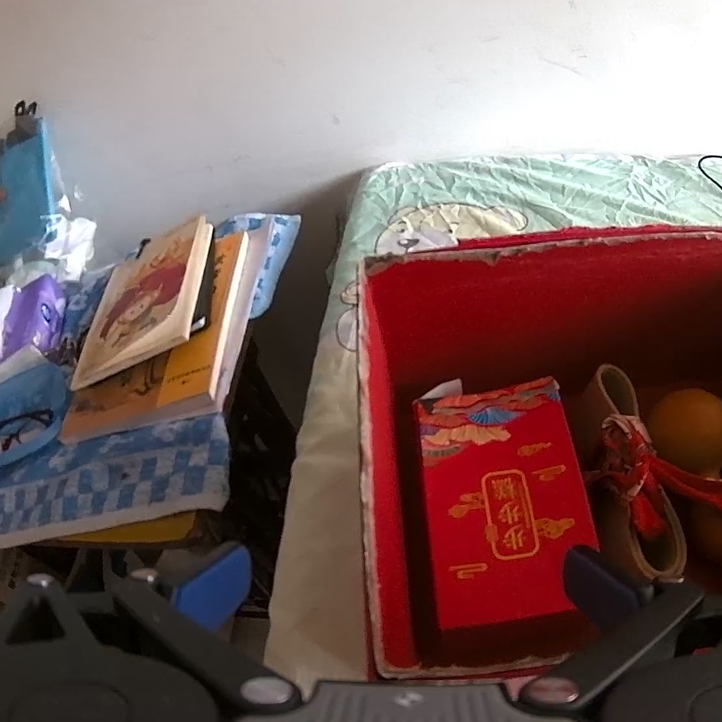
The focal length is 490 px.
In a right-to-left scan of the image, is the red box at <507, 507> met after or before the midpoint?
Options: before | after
before
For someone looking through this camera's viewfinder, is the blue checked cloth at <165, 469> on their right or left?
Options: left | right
left
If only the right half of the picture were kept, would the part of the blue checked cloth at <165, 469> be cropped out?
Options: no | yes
yes
